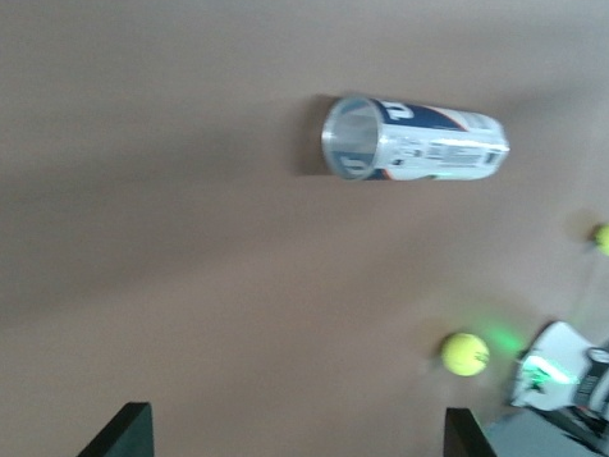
Can you tell how far the tennis can at (412, 140) is from the camera? Answer in inches. Digits only.
17.7
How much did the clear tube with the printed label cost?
I can't tell its price from the photo.
Tell me if the spot at pixel (64, 432) is nearer to the camera than 29 in.
Yes.
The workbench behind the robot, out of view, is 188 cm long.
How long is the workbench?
188 cm
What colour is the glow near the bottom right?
The glow is green.
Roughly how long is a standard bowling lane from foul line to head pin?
About 18.3 m (60 ft)
From the spot at pixel (589, 456), how far is the tennis can at (412, 140)? Answer in inches. Digits only.
37.7
Give me the range from the camera to the spot at pixel (420, 316). Answer in inches. Digits only.
27.9
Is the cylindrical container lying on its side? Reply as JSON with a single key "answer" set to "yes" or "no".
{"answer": "yes"}
